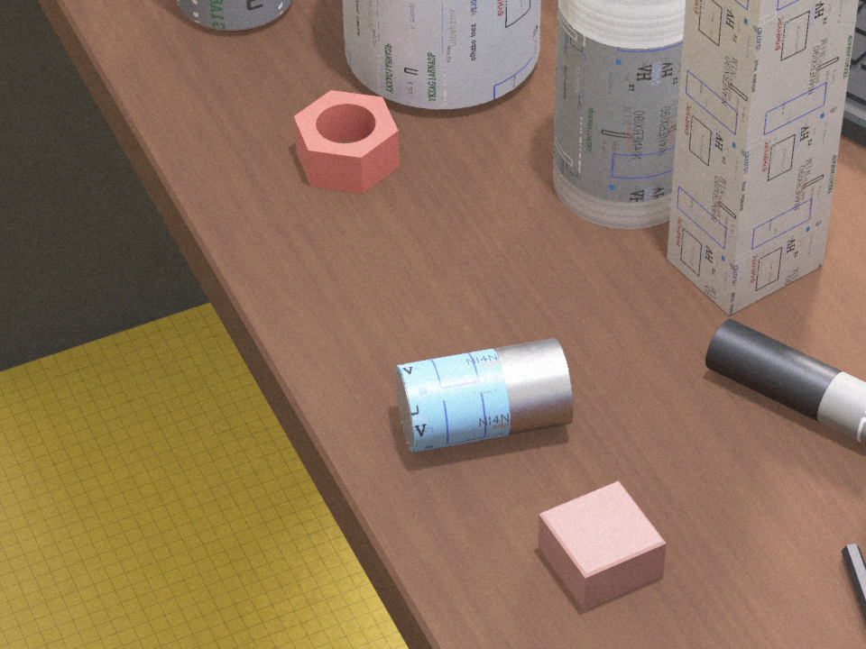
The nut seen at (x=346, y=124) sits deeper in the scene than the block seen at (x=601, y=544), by 17.5 cm.
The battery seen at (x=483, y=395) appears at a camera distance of 93.8 cm.
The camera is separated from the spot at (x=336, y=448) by 95.9 cm.
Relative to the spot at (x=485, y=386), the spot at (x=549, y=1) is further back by 20.5 cm.
